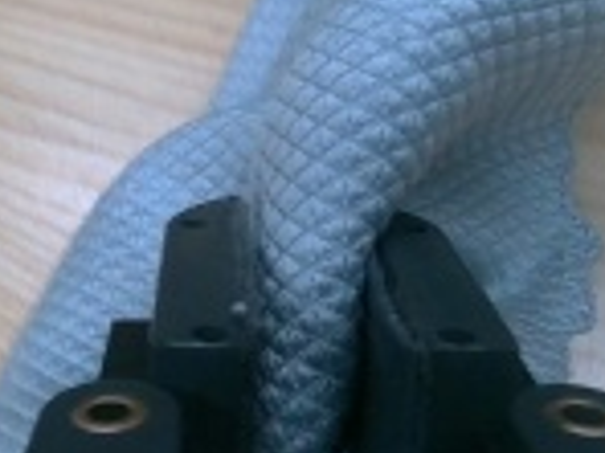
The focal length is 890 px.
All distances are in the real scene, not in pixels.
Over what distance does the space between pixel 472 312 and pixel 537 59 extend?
1.36 inches

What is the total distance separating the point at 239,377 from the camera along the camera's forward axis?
77 mm

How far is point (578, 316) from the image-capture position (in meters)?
0.117

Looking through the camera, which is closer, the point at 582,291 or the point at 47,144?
the point at 582,291

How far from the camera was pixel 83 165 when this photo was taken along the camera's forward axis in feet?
0.480

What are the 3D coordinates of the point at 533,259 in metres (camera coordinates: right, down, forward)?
(0.029, 0.004, 0.116)

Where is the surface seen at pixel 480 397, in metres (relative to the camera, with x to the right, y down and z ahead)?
(0.015, 0.015, 0.077)

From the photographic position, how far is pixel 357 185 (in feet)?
0.313

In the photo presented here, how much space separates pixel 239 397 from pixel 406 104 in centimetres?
3.7

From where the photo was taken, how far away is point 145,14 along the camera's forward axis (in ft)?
0.535

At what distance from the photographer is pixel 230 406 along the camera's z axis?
7.7 cm

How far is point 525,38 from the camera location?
0.324 ft

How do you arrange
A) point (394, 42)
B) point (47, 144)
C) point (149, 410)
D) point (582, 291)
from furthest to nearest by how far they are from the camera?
point (47, 144) → point (582, 291) → point (394, 42) → point (149, 410)

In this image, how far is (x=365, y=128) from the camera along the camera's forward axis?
0.311 feet

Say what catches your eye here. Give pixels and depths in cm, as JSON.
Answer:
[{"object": "grey cloth", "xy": [525, 6], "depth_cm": 9.7}]

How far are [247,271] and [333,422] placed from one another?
0.71 inches

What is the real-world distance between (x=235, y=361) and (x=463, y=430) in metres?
0.021

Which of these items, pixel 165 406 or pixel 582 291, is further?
pixel 582 291
